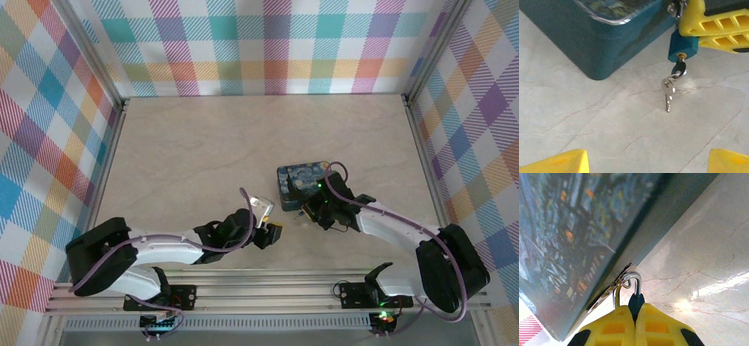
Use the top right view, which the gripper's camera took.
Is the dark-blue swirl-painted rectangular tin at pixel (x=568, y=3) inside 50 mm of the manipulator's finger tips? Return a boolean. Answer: false
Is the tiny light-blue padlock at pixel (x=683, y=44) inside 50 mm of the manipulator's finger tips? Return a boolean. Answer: false
